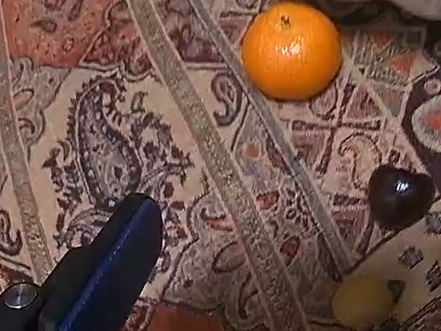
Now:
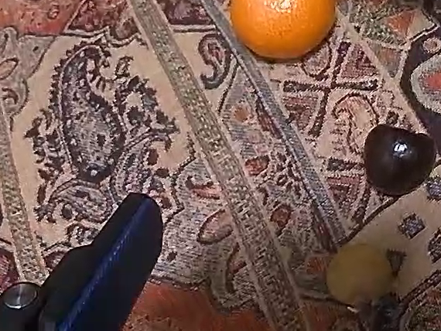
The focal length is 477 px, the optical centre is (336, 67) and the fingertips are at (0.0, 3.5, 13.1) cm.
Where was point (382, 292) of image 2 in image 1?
[384, 318]
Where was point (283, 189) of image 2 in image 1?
[292, 222]
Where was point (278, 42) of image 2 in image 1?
[287, 84]
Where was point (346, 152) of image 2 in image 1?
[350, 188]
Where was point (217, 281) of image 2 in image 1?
[230, 307]
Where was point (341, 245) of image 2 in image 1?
[346, 275]
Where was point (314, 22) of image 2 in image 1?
[322, 66]
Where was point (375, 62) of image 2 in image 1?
[378, 102]
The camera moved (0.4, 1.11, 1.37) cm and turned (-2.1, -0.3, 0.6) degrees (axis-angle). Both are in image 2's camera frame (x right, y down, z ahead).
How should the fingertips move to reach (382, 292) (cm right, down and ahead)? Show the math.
Same point in image 1: (384, 318)
Lens distortion: too large to triangulate
Estimated depth ≈ 15.7 cm
Right of the camera ≈ 1.7 cm
Down from the camera ≈ 8.1 cm
Offset = (right, down, depth) - fingertips = (1.7, 8.1, 15.7) - (0.0, 3.5, 13.1) = (1.7, 4.6, 2.6) cm
Would the fingertips close on that exact spot? no
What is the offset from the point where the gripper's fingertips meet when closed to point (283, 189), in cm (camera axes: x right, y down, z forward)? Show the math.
Same point in image 1: (292, 222)
Lens distortion: too large to triangulate
Estimated depth ≈ 19.0 cm
Right of the camera = (x - centre x) · depth / focal length = (283 - 336) · 19.0 / 477 = -2.1 cm
Down from the camera = (y - centre y) · depth / focal length = (189 - 67) · 19.0 / 477 = 4.9 cm
Offset = (right, down, depth) - fingertips = (-2.1, 4.9, 19.0) - (0.0, 3.5, 13.1) = (-2.1, 1.4, 5.9) cm
Would the fingertips close on that exact spot? no
